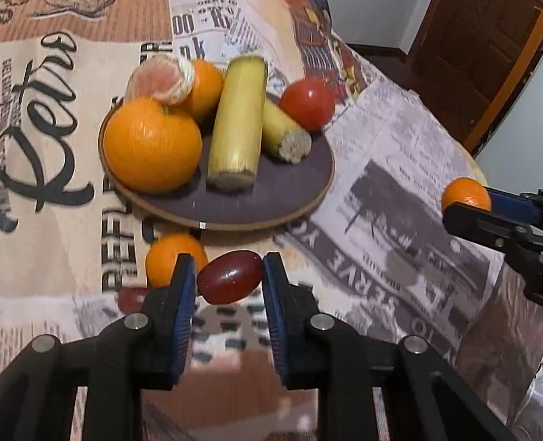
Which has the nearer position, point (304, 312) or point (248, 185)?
point (304, 312)

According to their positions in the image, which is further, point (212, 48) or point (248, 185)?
point (212, 48)

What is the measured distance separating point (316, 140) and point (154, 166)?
156 mm

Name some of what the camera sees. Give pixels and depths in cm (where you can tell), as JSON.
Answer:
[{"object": "dark plate", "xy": [281, 196], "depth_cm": 23.0}, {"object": "loose mandarin", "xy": [170, 260]}, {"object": "dark red grape", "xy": [231, 283], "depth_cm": 12.0}, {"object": "tomato", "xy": [307, 103], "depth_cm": 25.4}, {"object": "peeled mandarin", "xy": [160, 85], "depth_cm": 17.8}]

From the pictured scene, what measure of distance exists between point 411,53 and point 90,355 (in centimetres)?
240.5

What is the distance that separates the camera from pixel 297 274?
8.06 inches

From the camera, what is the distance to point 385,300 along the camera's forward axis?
21.4 cm

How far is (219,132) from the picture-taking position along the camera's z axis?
20.8cm

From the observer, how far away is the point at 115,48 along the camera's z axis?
31.1cm

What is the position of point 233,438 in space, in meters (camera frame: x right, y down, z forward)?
(-0.016, 0.117, 0.135)

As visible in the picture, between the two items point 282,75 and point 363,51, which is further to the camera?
point 363,51

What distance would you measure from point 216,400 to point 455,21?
222.8 centimetres

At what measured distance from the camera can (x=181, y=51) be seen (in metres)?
0.338

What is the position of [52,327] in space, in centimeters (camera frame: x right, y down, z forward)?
(-12.5, 6.9, 14.3)

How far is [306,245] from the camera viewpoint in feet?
0.724

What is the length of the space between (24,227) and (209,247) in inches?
5.30

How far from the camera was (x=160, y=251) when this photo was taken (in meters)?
0.166

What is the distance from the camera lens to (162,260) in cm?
16.3
